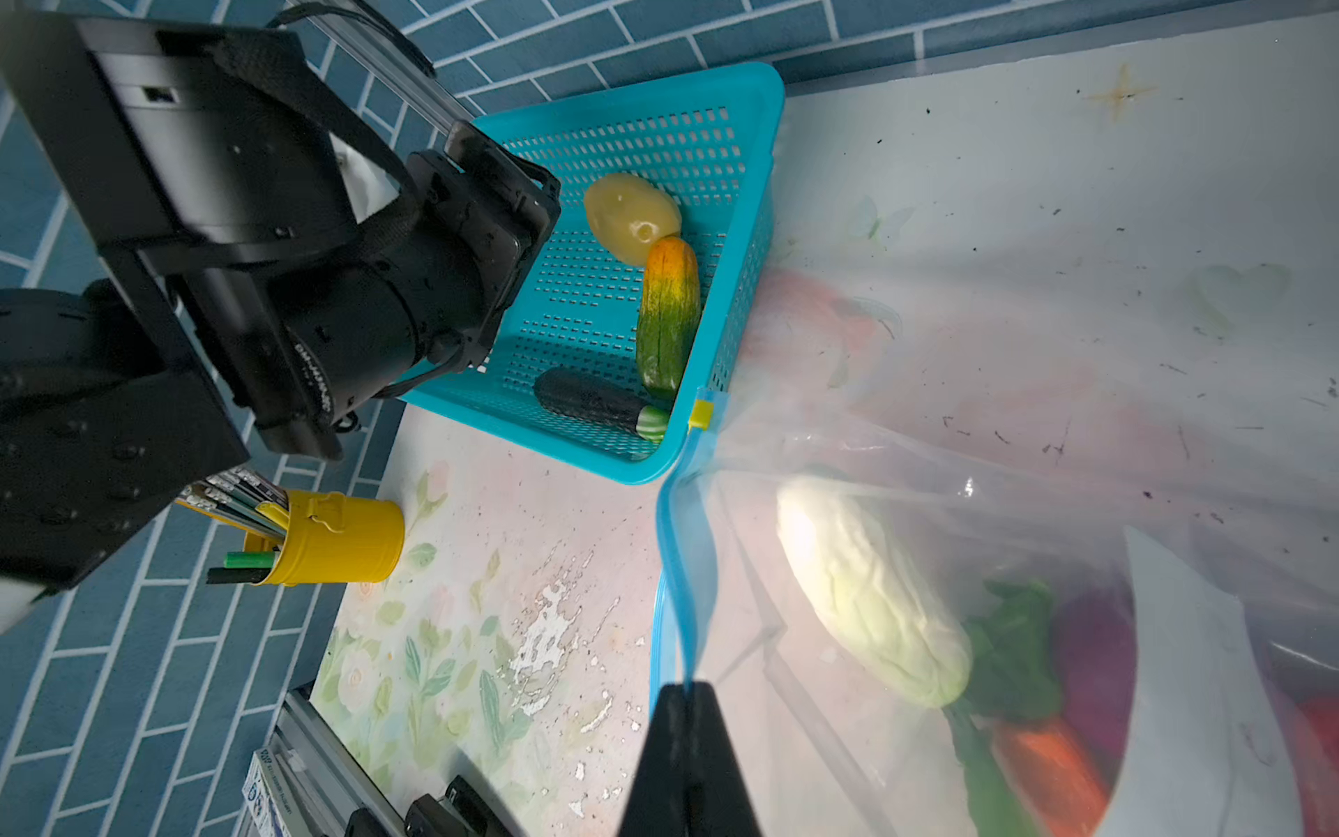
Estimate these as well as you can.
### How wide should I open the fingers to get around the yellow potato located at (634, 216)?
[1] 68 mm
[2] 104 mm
[1]

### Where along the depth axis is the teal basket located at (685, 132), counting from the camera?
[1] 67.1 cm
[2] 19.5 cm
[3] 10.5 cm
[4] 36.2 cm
[4]

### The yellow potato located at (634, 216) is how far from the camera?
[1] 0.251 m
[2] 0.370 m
[2]

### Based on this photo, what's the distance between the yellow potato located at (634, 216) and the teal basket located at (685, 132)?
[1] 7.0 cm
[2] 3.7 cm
[1]

